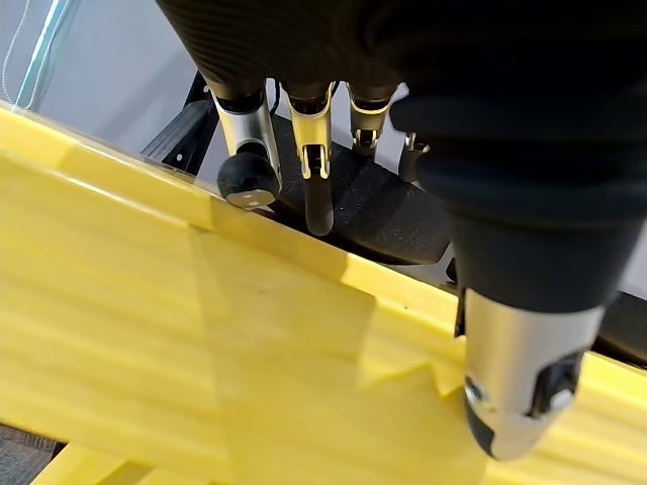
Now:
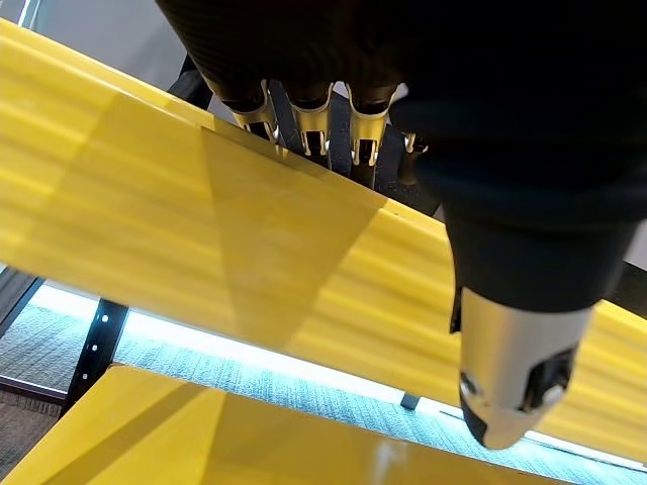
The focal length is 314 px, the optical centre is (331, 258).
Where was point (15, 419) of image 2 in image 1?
[10, 454]
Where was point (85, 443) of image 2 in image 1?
out of view
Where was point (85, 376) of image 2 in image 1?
hidden
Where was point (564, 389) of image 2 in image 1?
on the gripper
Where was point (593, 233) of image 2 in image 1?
on the gripper
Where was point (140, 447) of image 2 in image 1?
out of view
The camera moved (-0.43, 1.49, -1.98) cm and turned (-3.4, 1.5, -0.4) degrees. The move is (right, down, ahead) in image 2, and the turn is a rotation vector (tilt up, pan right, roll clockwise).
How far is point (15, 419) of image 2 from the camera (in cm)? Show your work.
In image 1: (10, 454)
Lens distortion: too large to triangulate
Depth ≈ 54.8 cm
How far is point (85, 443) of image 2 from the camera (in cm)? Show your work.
In image 1: out of view, so can't triangulate
Depth ≈ 32.8 cm
